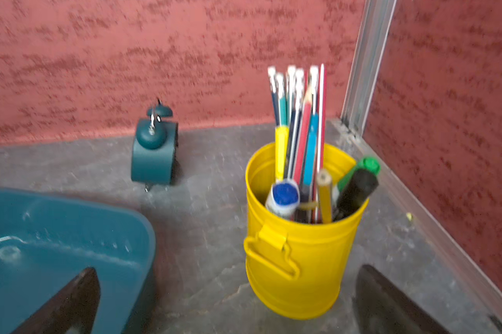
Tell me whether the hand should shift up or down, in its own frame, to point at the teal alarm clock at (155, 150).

Down

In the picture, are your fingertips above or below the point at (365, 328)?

Above

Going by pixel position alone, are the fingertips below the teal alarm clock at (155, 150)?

Yes

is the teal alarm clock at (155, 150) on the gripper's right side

No

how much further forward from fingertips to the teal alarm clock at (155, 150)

224 mm

